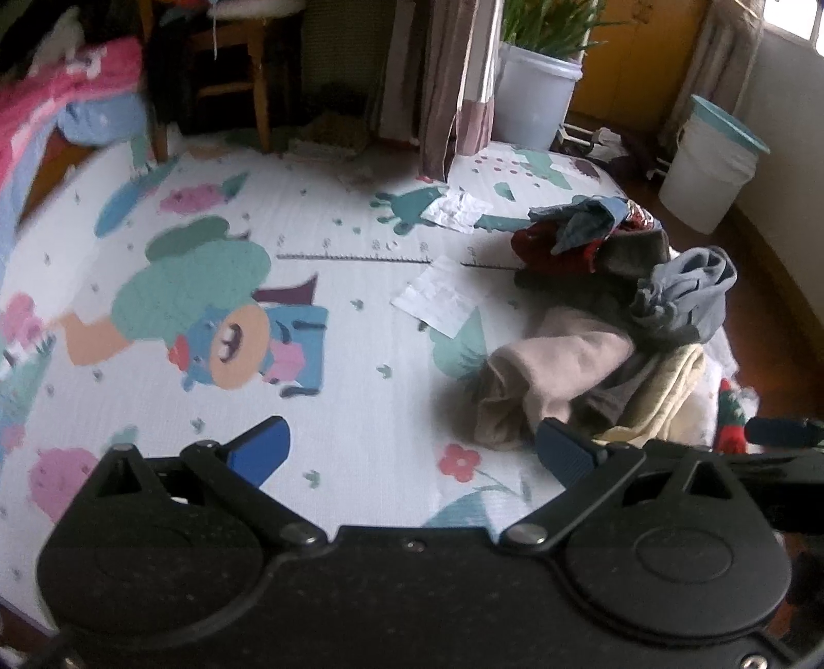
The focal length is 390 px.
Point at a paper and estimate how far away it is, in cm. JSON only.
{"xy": [447, 291], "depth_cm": 71.6}
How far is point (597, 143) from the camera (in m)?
1.271
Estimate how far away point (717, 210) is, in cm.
103.4
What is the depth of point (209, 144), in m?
1.040
